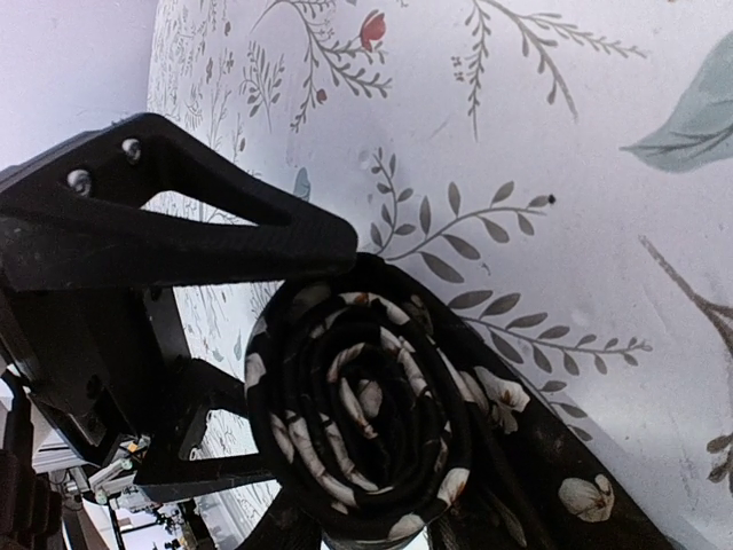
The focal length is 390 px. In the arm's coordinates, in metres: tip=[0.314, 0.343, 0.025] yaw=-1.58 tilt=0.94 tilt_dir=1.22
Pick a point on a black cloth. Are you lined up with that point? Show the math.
Black cloth: at (395, 429)
Where the gripper would land if it went straight down: (419, 449)
Gap right in the picture: about 0.018 m (measured in the arm's xy plane; from this camera angle, the point appears left of the landing spot)
Gap up in the picture: about 0.026 m
Picture right, in the arm's axes = (cos(yaw), sin(yaw)) = (cos(-1.58), sin(-1.58)) = (-0.009, -1.000)
Picture up, in the arm's axes = (-sin(yaw), cos(yaw)) = (1.000, -0.009)
Move = gap right * picture right + gap up * picture up = 0.018 * (-0.009, -1.000) + 0.026 * (1.000, -0.009) = (0.026, -0.018) m
Target = tip + move = (0.314, 0.343) + (0.026, -0.018) = (0.340, 0.325) m
Length of the move = sqrt(0.026^2 + (-0.018)^2) = 0.032 m
Lined up (within 0.02 m)? 0.032 >= 0.02, so no
